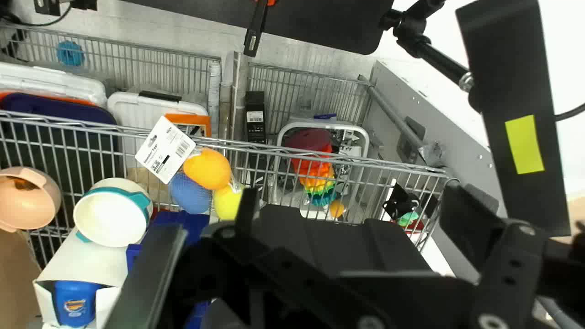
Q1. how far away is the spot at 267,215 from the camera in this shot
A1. 63.6 cm

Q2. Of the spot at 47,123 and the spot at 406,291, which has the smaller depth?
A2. the spot at 406,291

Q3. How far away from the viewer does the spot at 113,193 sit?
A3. 57.2 cm

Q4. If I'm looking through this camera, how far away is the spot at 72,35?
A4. 110.9 cm

